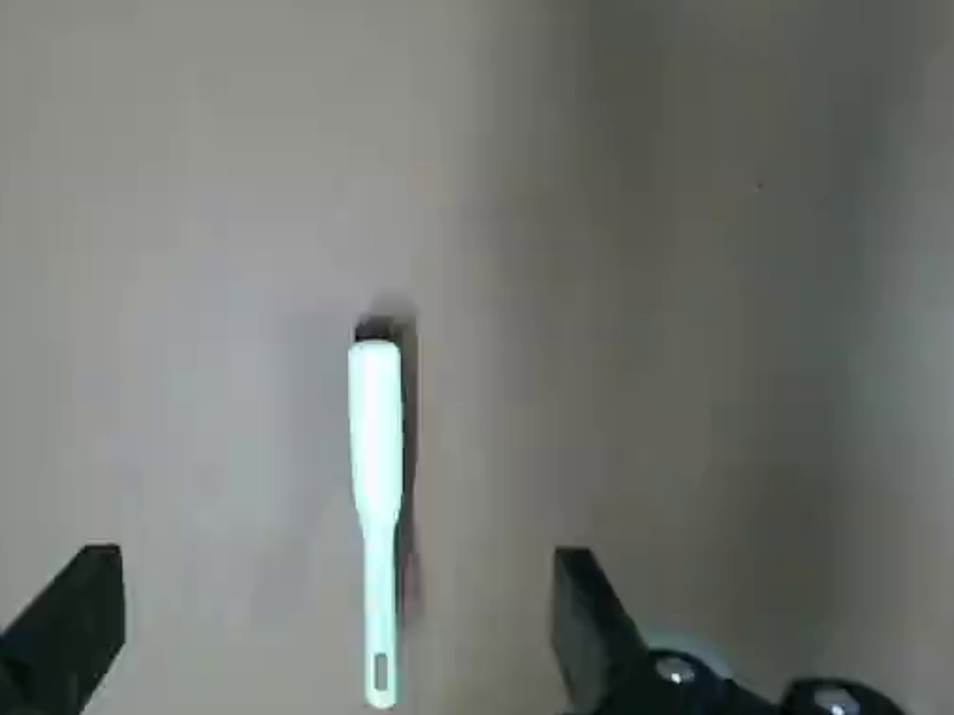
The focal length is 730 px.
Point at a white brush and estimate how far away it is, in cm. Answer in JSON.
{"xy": [375, 392], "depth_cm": 54.3}
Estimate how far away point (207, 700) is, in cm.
64.0
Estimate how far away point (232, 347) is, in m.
0.59
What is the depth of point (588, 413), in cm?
59.1
